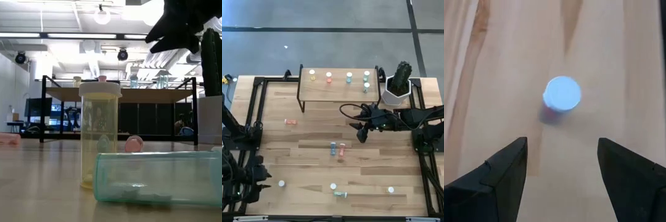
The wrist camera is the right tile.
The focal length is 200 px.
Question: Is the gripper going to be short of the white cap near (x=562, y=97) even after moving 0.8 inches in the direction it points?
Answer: Yes

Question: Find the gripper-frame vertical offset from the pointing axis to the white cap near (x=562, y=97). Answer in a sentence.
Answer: Seen from the wrist camera, the white cap near (x=562, y=97) sits off the gripper axis vertically, at 0.6 inches up.

